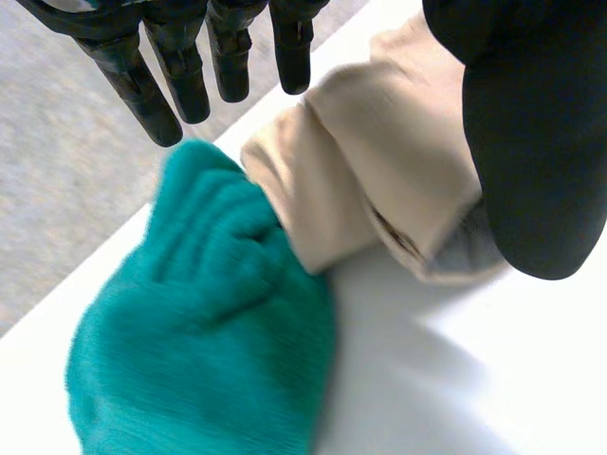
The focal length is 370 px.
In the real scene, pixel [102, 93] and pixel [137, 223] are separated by 8.6 in, point to point.
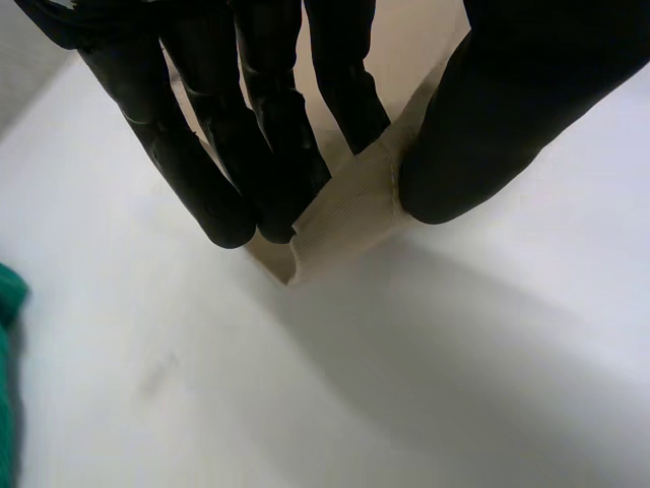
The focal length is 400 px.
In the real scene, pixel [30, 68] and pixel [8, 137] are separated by 4.2 in, point to point.
